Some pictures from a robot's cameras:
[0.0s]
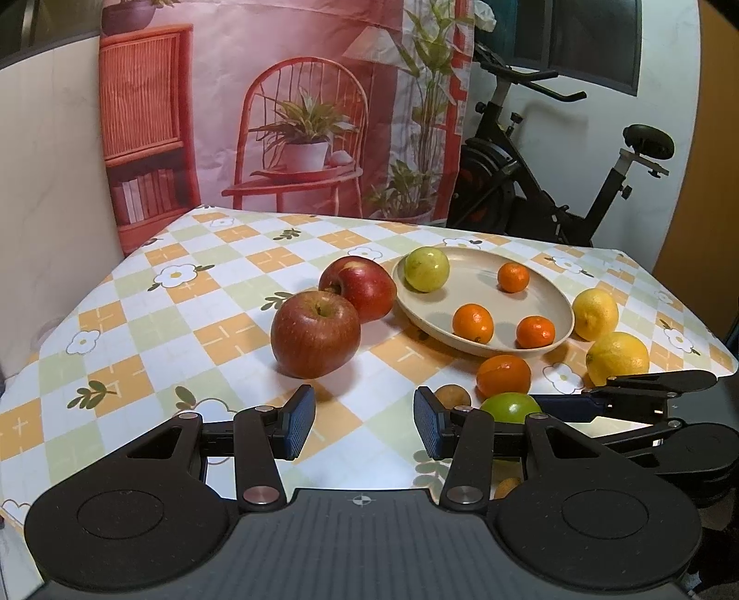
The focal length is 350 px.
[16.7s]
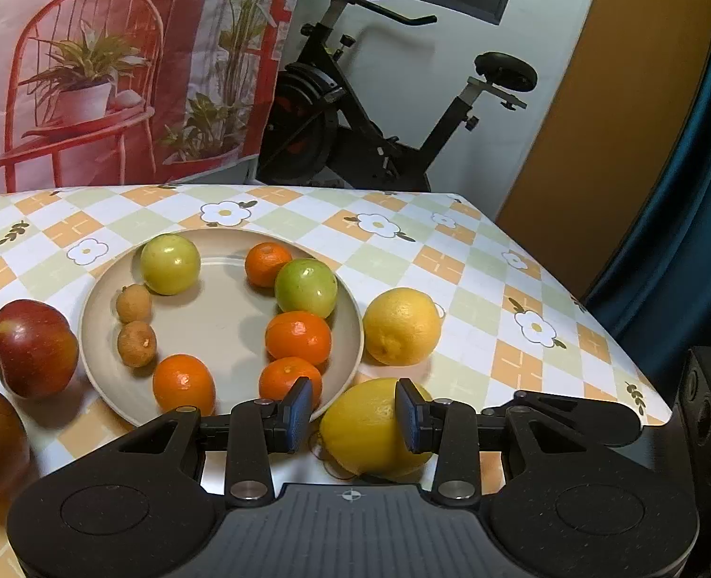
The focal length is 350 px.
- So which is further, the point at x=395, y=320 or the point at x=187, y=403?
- The point at x=395, y=320.
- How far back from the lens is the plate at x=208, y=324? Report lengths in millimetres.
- 241 millimeters.
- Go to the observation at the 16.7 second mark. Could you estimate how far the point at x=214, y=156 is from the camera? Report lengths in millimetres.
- 1062 millimeters.
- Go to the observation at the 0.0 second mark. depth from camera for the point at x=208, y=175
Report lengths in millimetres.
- 738 millimeters.
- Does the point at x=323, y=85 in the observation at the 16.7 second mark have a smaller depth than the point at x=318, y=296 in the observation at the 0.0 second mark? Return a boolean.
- False
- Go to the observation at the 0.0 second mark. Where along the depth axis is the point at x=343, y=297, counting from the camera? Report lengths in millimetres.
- 286 millimeters.
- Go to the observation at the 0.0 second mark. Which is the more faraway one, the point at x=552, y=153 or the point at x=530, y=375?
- The point at x=552, y=153.
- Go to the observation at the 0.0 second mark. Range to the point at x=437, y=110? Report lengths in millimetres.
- 1100 millimeters.
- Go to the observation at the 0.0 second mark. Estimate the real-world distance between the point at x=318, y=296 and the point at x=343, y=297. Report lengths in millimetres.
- 39 millimeters.
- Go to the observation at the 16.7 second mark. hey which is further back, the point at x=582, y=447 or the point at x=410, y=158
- The point at x=410, y=158.
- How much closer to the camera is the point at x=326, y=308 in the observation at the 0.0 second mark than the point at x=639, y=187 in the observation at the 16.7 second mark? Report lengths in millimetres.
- 358 millimeters.
